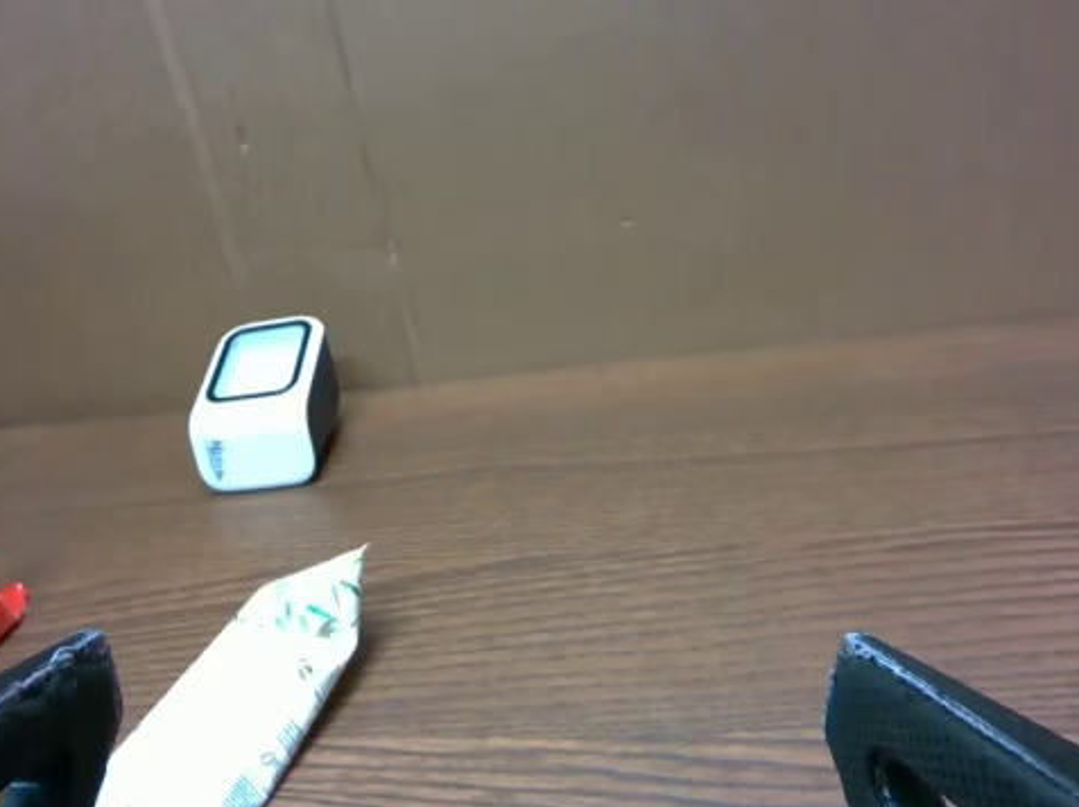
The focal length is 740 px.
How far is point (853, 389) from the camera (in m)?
0.504
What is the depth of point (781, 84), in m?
0.509
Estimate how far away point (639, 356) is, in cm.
61.6
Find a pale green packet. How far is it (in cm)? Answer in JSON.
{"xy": [200, 760], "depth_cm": 27.9}
